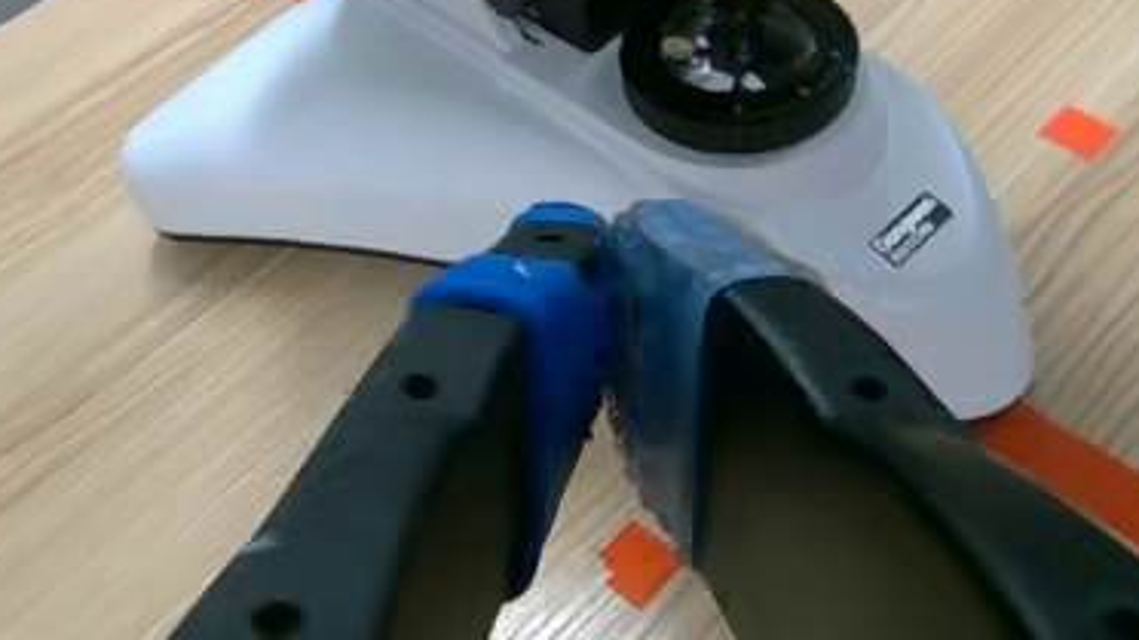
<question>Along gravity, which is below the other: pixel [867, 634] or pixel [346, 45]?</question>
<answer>Of pixel [867, 634] and pixel [346, 45], pixel [346, 45] is lower.</answer>
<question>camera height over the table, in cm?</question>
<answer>The camera is 29.9 cm above the table.</answer>
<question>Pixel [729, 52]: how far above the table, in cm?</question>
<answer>Pixel [729, 52] is 8.7 cm above the table.</answer>
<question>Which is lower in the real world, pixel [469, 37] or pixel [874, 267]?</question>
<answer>Of pixel [469, 37] and pixel [874, 267], pixel [874, 267] is lower.</answer>
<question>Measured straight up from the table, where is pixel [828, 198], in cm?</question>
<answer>Relative to the table, the height of pixel [828, 198] is 6.3 cm.</answer>
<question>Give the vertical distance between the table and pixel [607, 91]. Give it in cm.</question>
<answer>Pixel [607, 91] is 7.5 cm above the table.</answer>
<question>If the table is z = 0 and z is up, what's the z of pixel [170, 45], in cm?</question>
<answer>Measured up from the table, pixel [170, 45] is at 0.0 cm.</answer>
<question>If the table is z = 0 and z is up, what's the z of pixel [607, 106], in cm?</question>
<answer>Pixel [607, 106] is 7.4 cm above the table.</answer>
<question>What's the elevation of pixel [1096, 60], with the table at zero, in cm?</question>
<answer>Measured up from the table, pixel [1096, 60] is at 0.0 cm.</answer>
